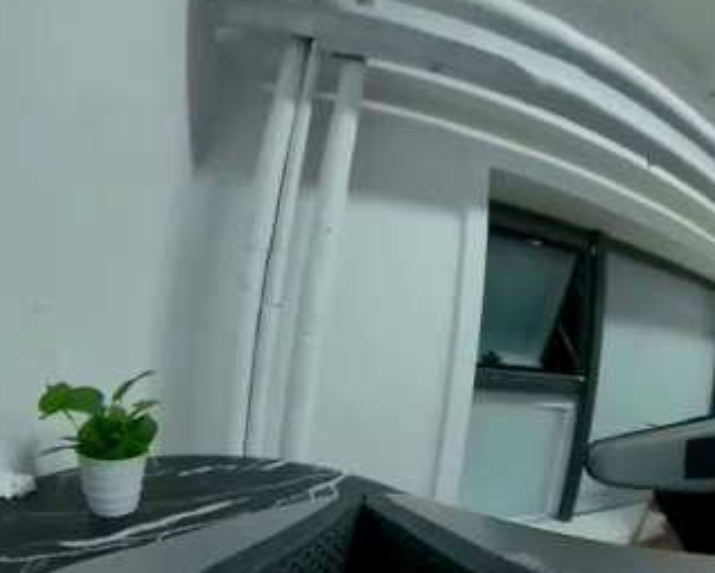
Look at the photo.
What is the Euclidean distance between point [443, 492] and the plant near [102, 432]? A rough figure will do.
1.18 m
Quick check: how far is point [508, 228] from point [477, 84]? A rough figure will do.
0.73 m
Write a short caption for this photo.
Room corner with pipes and a window
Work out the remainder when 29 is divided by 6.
5
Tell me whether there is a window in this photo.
Yes, there is a dark-framed window on the right.
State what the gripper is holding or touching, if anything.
Nothing that can be seen
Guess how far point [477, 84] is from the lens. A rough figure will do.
1.09 m
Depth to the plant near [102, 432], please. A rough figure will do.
0.38 m
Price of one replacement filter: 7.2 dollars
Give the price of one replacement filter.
7.2 dollars
